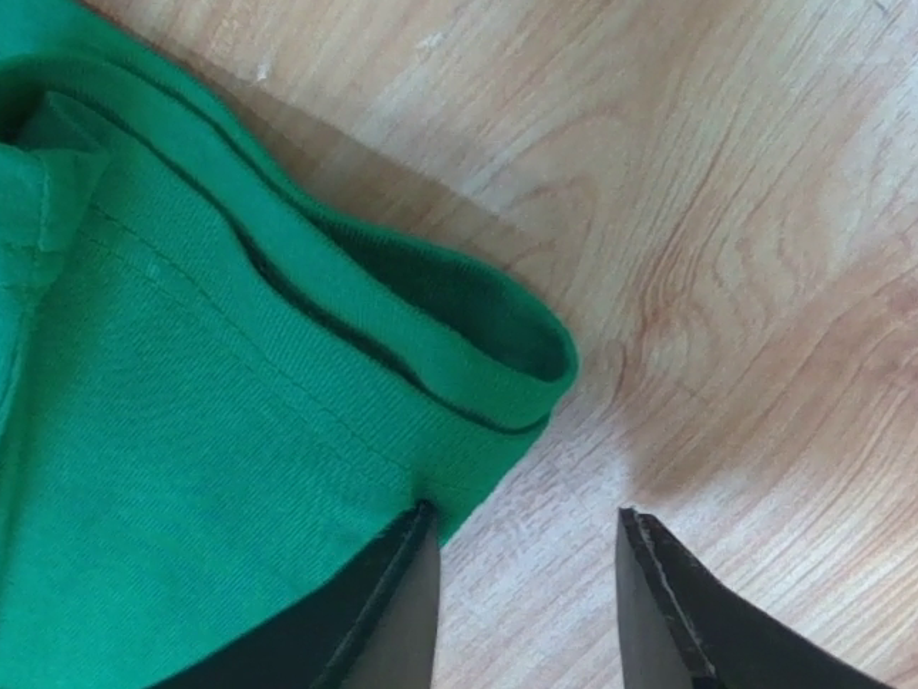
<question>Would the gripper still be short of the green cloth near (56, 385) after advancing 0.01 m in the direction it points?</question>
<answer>yes</answer>
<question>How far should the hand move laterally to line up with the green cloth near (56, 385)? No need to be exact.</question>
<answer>0.08 m to the left</answer>
